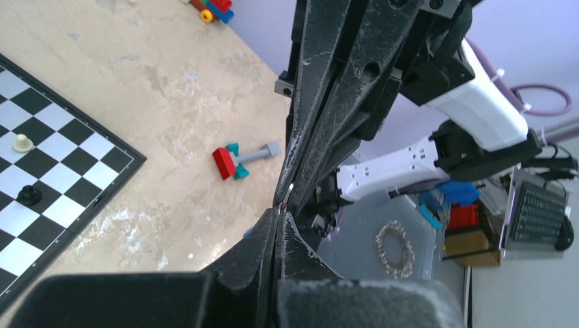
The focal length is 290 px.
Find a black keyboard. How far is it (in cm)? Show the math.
Location: (541, 205)
Opposite edges: (533, 242), (545, 188)
Size in pixels = sqrt((545 - 533)^2 + (242 - 188)^2) = 55 px
Actual size ≈ 12.7 cm
Depth = focal length * actual size / size in pixels = 290 * 12.7 / 55 = 67.0 cm
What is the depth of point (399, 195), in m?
0.966
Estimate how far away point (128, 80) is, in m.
0.563
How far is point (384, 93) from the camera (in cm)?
17.3
